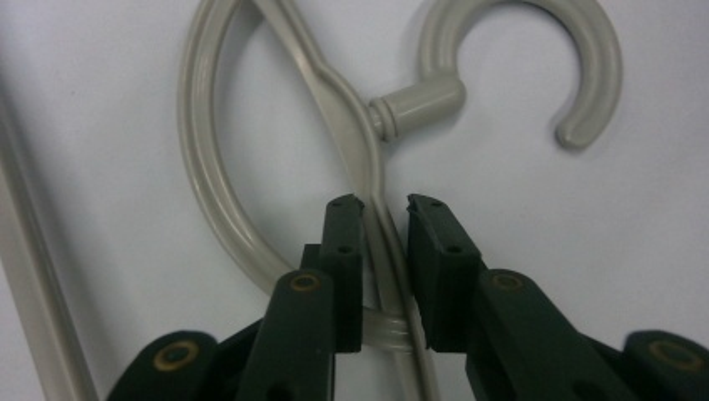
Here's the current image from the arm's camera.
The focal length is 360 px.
Q1. Depth estimate for the hook at (x=599, y=64), please.
A1. ~0.116 meters.

Q2. How far apart are the spot at pixel (x=564, y=92) and the spot at pixel (x=405, y=386) in real space, point to point?
A2. ~0.101 meters.

Q3. Tell me the distance between the camera and the spot at pixel (x=438, y=365).
A3. ~0.095 meters.

Q4. What's the depth of the spot at pixel (x=300, y=132) in this frame?
A4. ~0.112 meters.

Q5. What distance is the spot at pixel (x=564, y=92) from the camera at?
A5. ~0.116 meters.

Q6. does the spot at pixel (x=311, y=19) sit closer to the lens than the spot at pixel (x=405, y=386) does
(yes/no)
A6. No.

